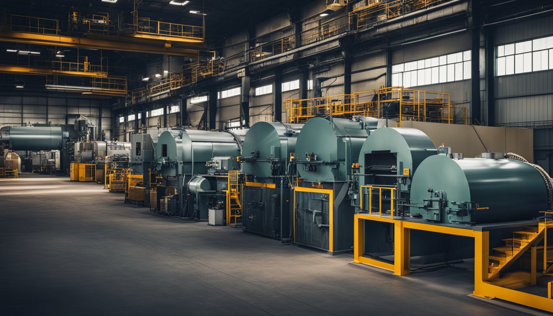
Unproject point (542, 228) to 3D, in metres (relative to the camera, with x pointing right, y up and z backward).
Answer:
(4.77, -1.26, -8.28)

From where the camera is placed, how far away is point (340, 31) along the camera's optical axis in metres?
28.9

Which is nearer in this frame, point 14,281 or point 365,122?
point 14,281

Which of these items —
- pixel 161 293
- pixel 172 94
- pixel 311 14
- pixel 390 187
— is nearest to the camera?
pixel 161 293

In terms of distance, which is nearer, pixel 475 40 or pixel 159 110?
pixel 475 40

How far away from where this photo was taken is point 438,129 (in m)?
17.5

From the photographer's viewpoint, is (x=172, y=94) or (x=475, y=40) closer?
(x=475, y=40)

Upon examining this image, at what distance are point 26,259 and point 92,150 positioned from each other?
34644 mm

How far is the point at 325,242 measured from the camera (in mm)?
11938

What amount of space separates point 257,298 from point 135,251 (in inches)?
209

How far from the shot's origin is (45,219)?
1769 centimetres

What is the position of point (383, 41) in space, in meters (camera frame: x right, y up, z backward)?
(6.04, 6.55, -26.05)

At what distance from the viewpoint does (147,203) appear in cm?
2366

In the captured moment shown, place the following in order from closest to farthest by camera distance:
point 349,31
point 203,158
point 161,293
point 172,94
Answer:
point 161,293 < point 203,158 < point 349,31 < point 172,94

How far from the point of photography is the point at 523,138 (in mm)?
20453

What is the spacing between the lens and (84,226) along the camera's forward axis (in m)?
16.1

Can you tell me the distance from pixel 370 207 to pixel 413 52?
55.9 ft

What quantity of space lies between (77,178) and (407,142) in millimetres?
39412

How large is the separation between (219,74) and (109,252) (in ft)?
89.1

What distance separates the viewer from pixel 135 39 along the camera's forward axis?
29.7 metres

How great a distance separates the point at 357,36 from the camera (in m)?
26.3

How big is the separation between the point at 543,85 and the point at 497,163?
13.5 metres

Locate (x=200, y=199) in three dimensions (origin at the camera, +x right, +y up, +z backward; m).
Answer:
(-2.98, -1.65, -18.27)
